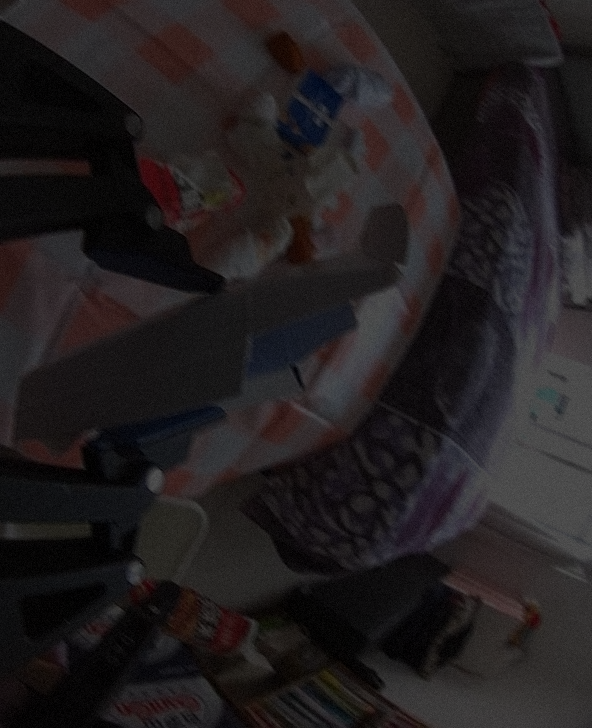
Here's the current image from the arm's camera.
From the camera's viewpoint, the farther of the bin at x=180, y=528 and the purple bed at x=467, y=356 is the purple bed.
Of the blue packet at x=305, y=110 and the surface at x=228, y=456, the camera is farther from the surface at x=228, y=456.
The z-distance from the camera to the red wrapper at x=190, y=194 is 6.8 in.
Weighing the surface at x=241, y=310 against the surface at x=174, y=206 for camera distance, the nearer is the surface at x=241, y=310.
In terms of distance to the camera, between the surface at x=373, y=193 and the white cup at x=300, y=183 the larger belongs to the surface at x=373, y=193.
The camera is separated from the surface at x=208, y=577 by 29.3 in.
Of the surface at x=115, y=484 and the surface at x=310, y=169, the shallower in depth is the surface at x=115, y=484.
